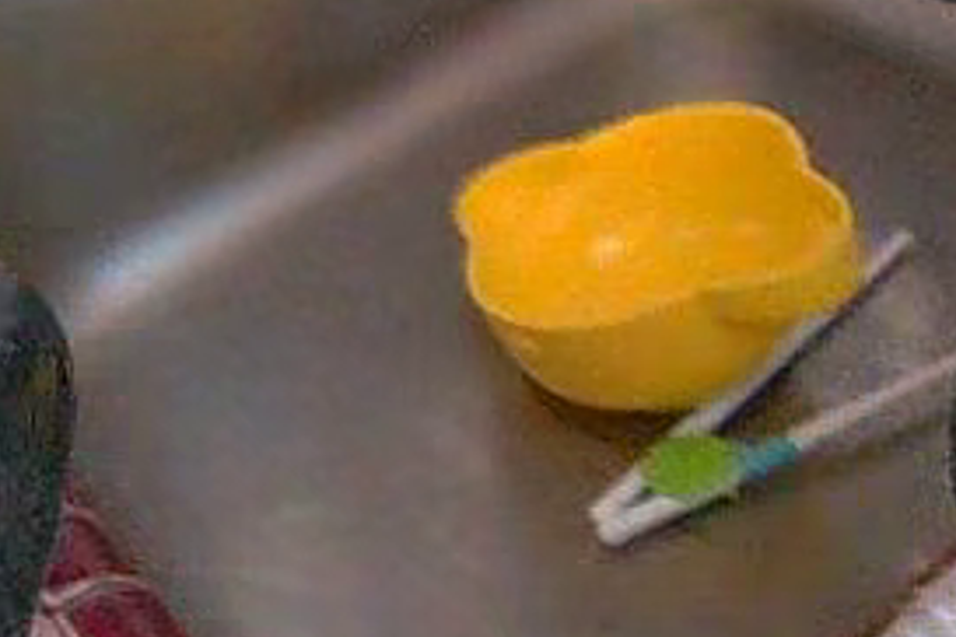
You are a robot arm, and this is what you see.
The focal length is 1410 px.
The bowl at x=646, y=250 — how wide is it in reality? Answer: 0.108 metres
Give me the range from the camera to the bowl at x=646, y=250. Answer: 0.436 metres
